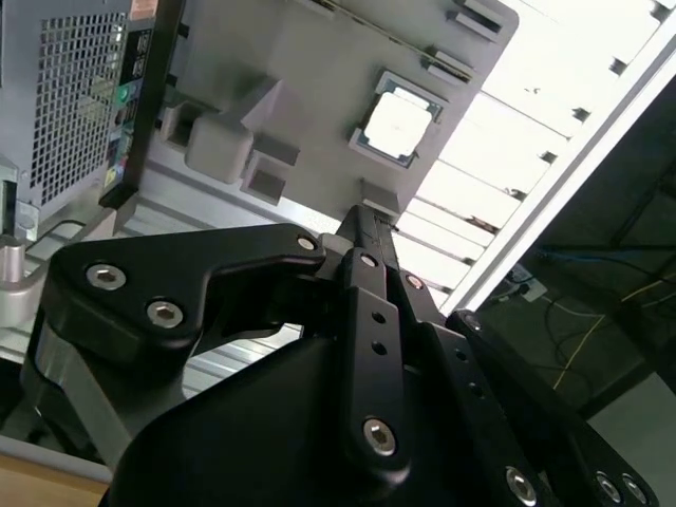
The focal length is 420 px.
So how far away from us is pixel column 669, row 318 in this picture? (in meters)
Around 1.45 m.
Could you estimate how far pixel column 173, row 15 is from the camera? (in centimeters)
Around 30 cm.
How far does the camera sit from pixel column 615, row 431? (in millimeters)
Around 1673 mm.
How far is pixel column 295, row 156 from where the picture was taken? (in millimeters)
Around 338 mm.
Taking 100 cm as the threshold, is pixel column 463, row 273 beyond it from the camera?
No.
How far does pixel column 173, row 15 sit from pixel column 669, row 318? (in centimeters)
Around 178 cm.
